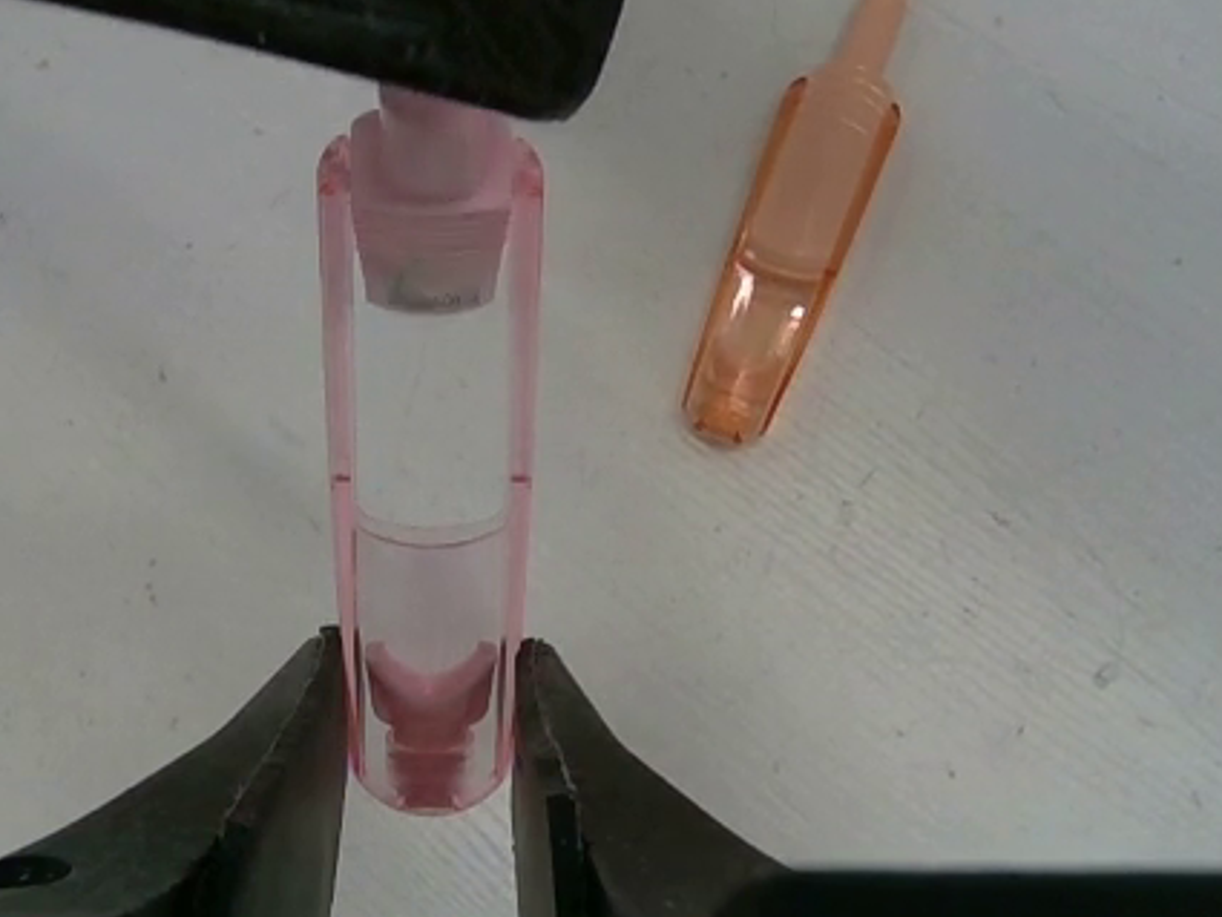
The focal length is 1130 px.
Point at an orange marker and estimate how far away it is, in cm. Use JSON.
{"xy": [841, 119], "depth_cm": 24.9}
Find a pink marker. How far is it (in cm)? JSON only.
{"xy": [432, 194], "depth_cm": 12.4}
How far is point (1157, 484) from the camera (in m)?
0.243
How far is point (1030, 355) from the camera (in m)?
0.250
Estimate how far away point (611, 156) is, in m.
0.271
